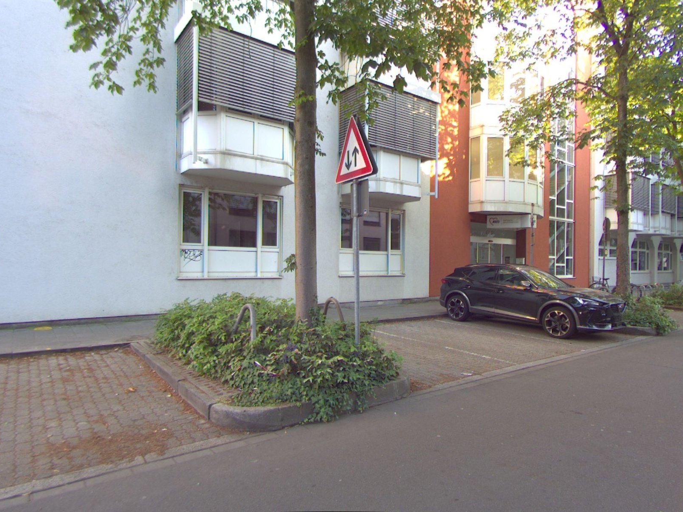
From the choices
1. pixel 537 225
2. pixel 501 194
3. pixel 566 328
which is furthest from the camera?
pixel 537 225

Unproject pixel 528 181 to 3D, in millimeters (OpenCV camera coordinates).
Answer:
(7477, -2868, 16950)

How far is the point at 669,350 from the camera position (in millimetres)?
7557

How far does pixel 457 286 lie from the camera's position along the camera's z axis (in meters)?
11.2

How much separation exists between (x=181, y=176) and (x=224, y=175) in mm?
1014

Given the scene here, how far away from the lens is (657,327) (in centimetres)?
999

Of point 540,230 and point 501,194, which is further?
point 540,230

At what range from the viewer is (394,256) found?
14.1 m

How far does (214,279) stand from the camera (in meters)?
10.3

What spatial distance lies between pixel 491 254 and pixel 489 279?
1078 centimetres

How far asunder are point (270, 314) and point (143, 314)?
5.34 meters

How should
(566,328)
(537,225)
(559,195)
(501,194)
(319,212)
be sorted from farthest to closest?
(559,195)
(537,225)
(501,194)
(319,212)
(566,328)

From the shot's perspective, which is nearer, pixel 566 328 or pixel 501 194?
pixel 566 328

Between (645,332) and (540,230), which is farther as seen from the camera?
(540,230)

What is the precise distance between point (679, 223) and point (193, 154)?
1285 inches

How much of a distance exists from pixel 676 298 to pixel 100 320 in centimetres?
1846

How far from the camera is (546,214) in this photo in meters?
20.8

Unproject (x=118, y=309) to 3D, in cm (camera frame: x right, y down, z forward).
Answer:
(-480, 110, 896)

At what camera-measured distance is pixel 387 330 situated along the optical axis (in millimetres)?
9134

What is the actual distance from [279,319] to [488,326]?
6.25 metres

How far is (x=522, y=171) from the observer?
16.7 meters

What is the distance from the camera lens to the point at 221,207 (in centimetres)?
1446

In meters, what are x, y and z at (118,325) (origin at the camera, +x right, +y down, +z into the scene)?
(-4.52, 1.35, 8.45)
